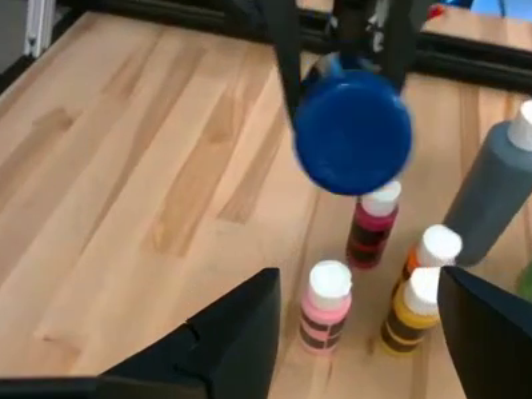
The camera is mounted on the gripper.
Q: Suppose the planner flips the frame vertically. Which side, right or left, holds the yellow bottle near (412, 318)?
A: Right.
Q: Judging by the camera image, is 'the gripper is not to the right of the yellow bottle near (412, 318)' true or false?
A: True.
